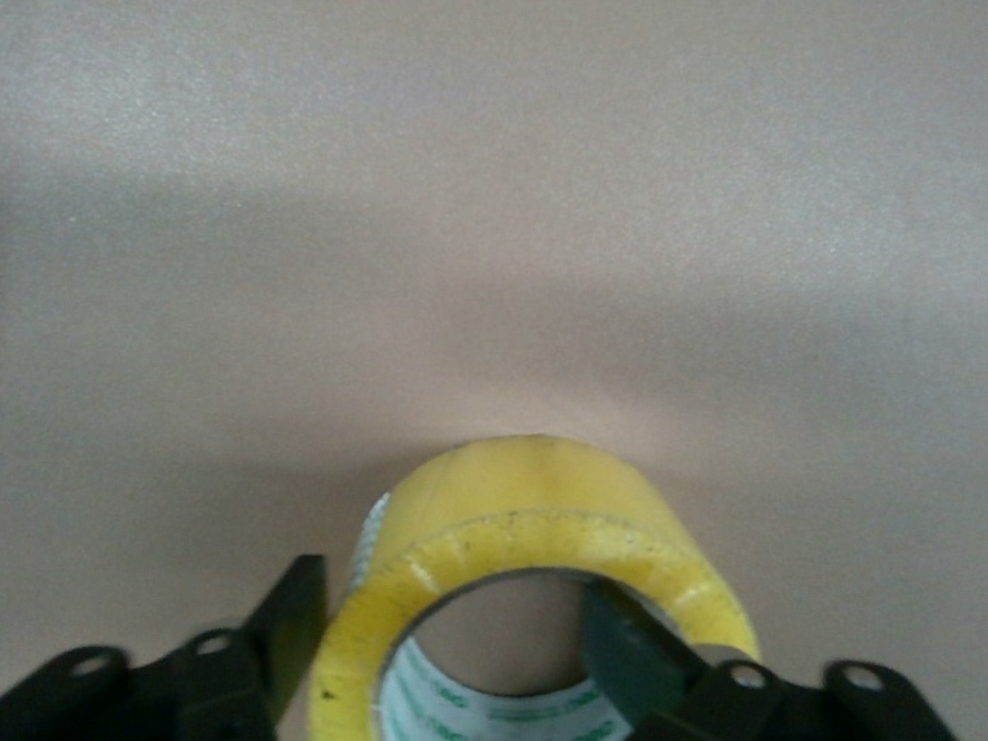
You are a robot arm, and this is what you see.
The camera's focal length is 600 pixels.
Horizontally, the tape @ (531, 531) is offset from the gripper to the right.
